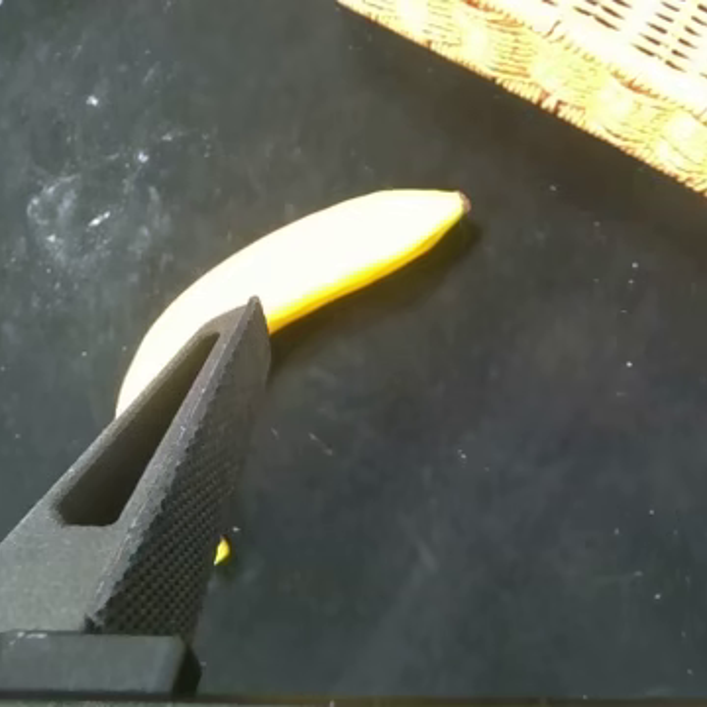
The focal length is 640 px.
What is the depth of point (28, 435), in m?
0.298
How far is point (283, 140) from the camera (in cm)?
28.5
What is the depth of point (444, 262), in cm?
27.0
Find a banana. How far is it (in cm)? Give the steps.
Location: (289, 275)
Opposite edges: (136, 354), (453, 190)
Size in pixels = sqrt((453 - 136)^2 + (354 - 190)^2) = 357 px
True size ≈ 14.7 cm
Distance = focal length * true size / size in pixels = 640 * 14.7 / 357 = 26.4 cm
